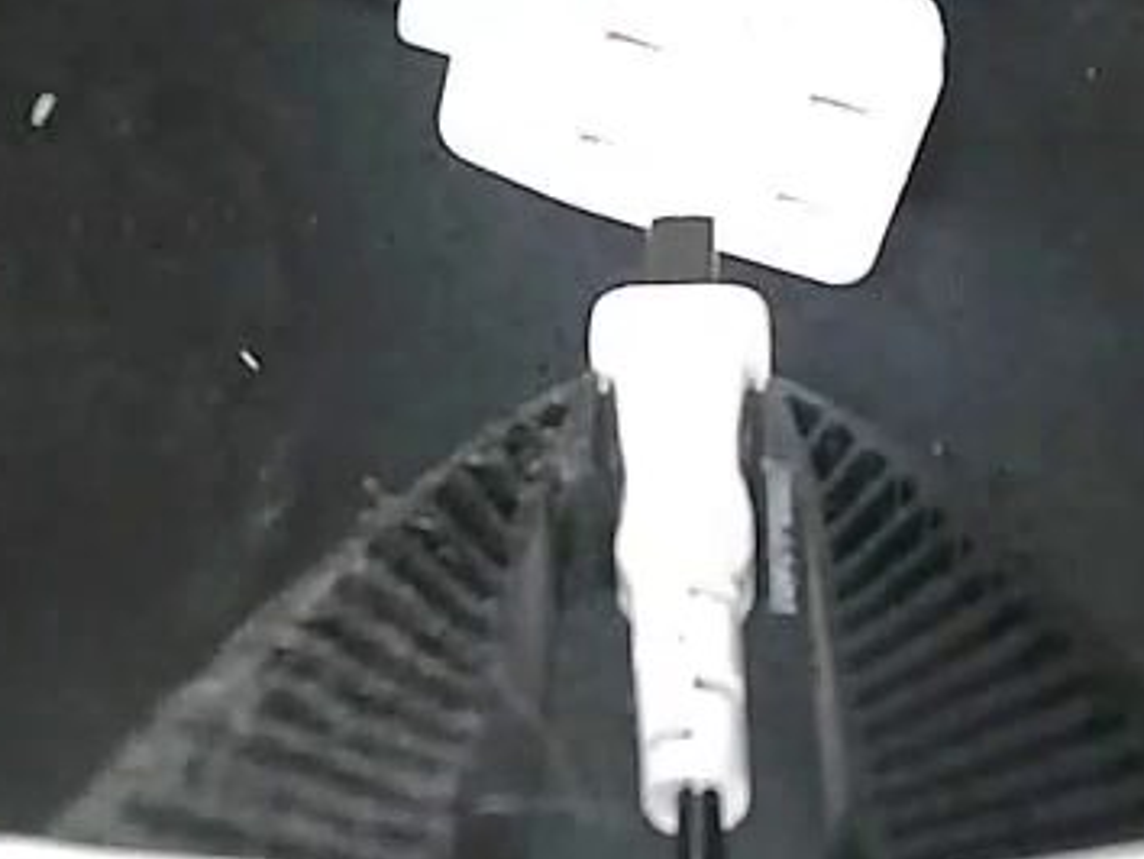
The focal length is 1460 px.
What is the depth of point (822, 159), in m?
0.153
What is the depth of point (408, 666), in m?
0.094
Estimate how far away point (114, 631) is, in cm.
20.6
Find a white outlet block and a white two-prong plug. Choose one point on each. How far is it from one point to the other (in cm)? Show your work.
White outlet block: at (689, 104), depth: about 15.1 cm
White two-prong plug: at (680, 356), depth: about 13.2 cm
Offset in the image plane: about 2.4 cm
Depth offset = 15.1 - 13.2 = 1.9 cm
Straight-line distance = sqrt(offset in the image plane^2 + depth offset^2) = sqrt(2.4^2 + 1.9^2) = 3.1 cm
